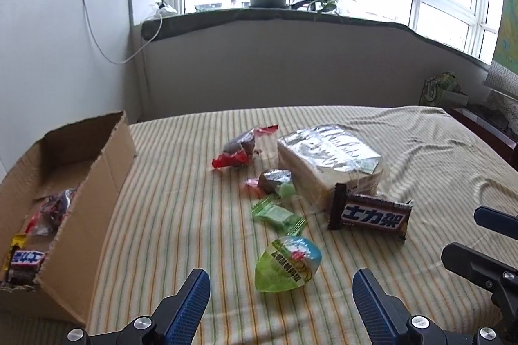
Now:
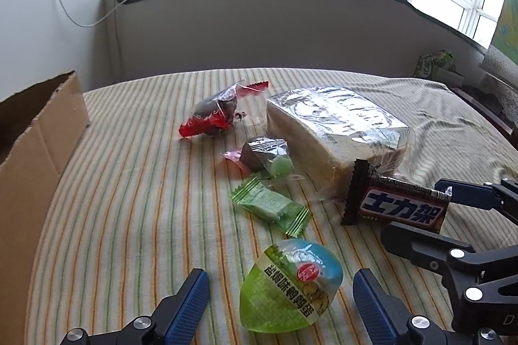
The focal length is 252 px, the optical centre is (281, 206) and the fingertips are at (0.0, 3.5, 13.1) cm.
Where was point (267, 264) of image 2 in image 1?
[273, 250]
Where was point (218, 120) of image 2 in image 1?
[241, 157]
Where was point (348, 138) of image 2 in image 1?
[332, 168]
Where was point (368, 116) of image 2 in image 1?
[350, 150]
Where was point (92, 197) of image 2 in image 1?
[148, 209]
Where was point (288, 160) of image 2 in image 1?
[290, 185]
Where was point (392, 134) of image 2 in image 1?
[369, 162]
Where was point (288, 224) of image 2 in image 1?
[289, 228]
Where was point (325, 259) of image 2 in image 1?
[311, 247]
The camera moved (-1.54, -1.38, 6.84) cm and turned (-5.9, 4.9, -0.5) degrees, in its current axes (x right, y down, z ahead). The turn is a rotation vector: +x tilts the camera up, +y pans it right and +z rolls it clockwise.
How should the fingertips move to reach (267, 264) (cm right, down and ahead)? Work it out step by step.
Match in image 1: (273, 250)
Lens distortion: small
Without the rotation = (273, 250) rotated by (5.9, -4.9, 0.5) degrees = (251, 224)
Shift in y = 224 - 264 = -40 px
Pixels from centre = 224 - 206 = 18 px
Depth = (focal length * move down - pixels from centre * move ahead) / shift = (252 * (-1.38) - 18 * 6.84) / (-40) = (-347.76 - 123.12) / (-40) = -470.88 / (-40) = 11.8 cm
Right of the camera = (x - centre x) * depth / focal length = (267 - 281) * 11.8 / 252 = -0.7 cm
Down from the camera = (y - centre y) * depth / focal length = (264 - 206) * 11.8 / 252 = 2.7 cm
From the fingertips = (right, down, depth) - fingertips = (-0.7, 2.7, 11.8) - (0.0, 3.5, 13.1) = (-0.7, -0.8, -1.3) cm
Is that point where the fingertips would close? maybe
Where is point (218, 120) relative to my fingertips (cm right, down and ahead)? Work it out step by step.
Match in image 1: (241, 157)
Lens distortion: small
Without the rotation = (241, 157) rotated by (5.9, -4.9, 0.5) degrees = (218, 128)
Shift in y = 128 - 120 = 8 px, too small to triangulate
Estimated depth ≈ 17.0 cm
Right of the camera ≈ -4.6 cm
Down from the camera ≈ -6.2 cm
From the fingertips = (right, down, depth) - fingertips = (-4.6, -6.2, 17.0) - (0.0, 3.5, 13.1) = (-4.6, -9.7, 3.9) cm
Is that point where the fingertips would close? no
